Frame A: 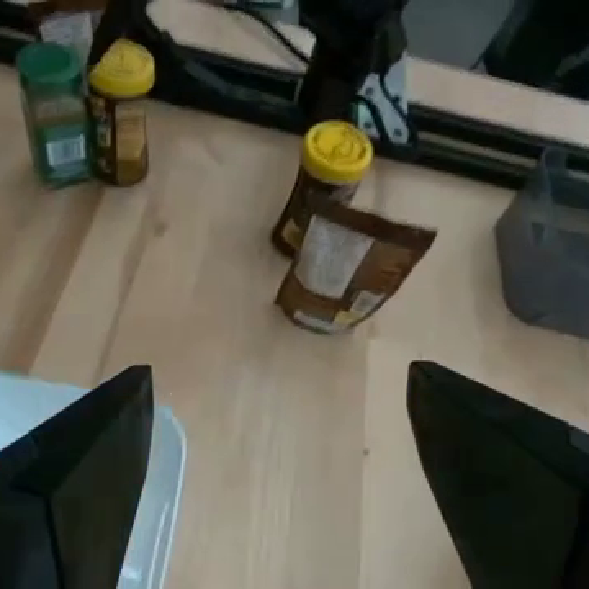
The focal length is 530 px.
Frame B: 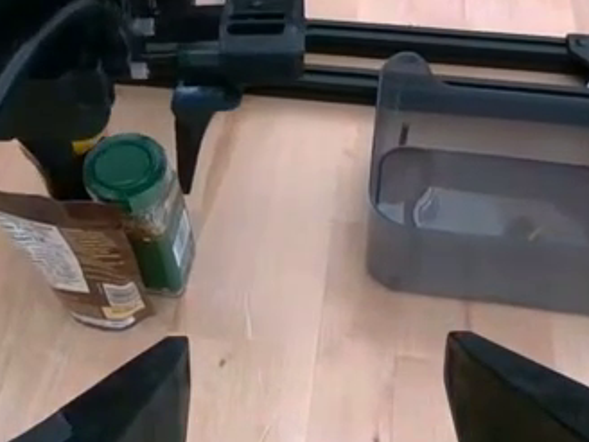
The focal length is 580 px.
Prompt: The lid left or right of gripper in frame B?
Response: Left

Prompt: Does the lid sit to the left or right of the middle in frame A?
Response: Left

